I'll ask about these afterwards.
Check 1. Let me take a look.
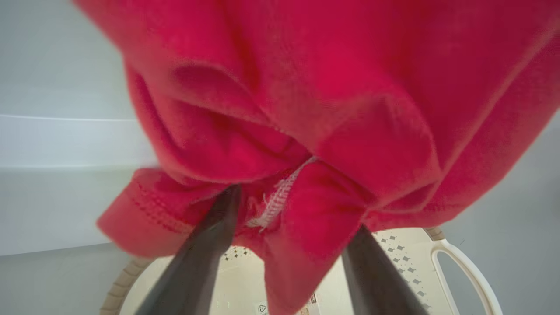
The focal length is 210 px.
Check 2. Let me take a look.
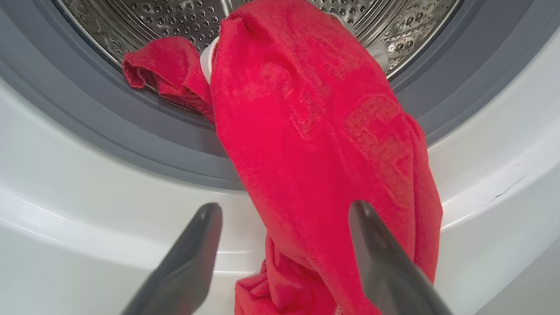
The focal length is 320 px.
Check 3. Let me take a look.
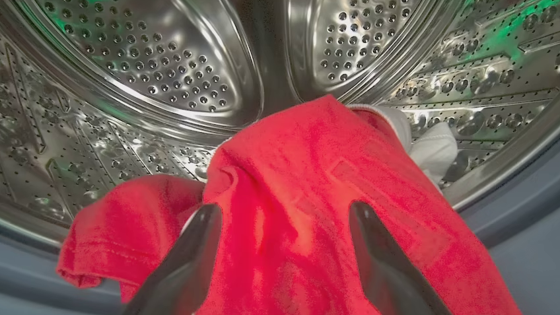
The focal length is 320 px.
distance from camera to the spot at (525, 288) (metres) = 0.16
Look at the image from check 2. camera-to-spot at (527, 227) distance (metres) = 0.28
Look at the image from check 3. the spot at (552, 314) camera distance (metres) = 0.15
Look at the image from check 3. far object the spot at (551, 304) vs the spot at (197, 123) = spot at (197, 123)
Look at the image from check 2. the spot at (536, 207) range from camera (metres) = 0.26
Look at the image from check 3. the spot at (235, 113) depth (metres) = 0.43
